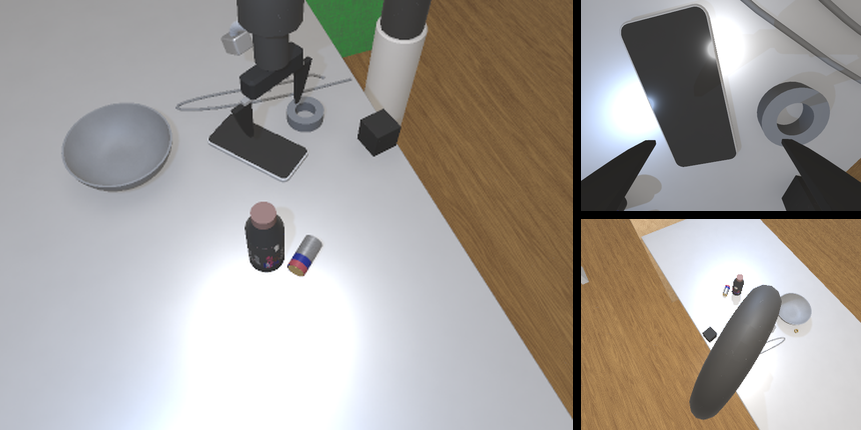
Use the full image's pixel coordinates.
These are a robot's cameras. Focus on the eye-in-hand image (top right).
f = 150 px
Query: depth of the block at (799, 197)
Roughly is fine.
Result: 0.17 m
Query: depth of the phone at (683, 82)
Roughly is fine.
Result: 0.13 m
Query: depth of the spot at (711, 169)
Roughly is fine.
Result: 0.18 m
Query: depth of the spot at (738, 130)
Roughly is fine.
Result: 0.16 m
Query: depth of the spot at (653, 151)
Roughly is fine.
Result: 0.17 m
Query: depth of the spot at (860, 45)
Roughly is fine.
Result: 0.13 m
